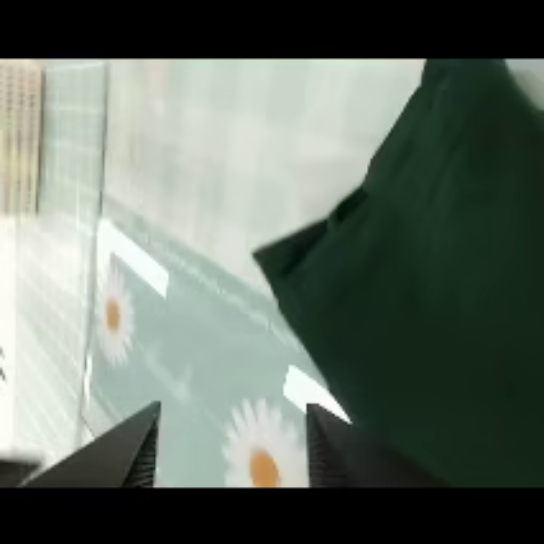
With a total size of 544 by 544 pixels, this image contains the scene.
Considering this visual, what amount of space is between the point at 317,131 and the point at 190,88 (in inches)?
6.34

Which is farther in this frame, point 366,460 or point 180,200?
point 180,200

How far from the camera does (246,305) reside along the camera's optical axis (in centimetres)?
42.6

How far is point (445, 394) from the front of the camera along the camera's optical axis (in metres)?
0.279

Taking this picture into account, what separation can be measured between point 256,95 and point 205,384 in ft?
0.763

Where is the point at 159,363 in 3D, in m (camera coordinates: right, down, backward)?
(-0.108, 0.088, -0.552)

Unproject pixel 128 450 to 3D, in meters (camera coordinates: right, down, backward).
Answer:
(-0.038, 0.047, -0.150)

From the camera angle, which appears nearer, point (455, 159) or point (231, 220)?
point (455, 159)

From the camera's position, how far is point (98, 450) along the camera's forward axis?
0.477 feet

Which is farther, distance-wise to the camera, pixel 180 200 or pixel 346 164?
pixel 180 200

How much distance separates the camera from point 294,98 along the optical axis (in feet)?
1.202

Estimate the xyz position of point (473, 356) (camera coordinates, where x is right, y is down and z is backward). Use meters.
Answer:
(0.089, 0.038, -0.266)

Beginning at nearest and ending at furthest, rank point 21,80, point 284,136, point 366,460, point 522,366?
point 366,460
point 522,366
point 284,136
point 21,80

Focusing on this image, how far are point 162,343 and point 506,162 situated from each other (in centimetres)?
37.1

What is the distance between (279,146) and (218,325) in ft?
0.503

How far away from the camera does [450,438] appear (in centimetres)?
27.9

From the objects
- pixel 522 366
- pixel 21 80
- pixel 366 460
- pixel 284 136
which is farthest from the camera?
pixel 21 80

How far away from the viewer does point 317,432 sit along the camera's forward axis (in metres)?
0.175

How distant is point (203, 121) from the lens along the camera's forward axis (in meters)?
0.456

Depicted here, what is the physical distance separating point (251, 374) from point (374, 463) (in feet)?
0.948

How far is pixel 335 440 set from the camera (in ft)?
0.524

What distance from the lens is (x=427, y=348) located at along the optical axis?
0.926 feet

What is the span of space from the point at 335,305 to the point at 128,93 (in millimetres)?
352
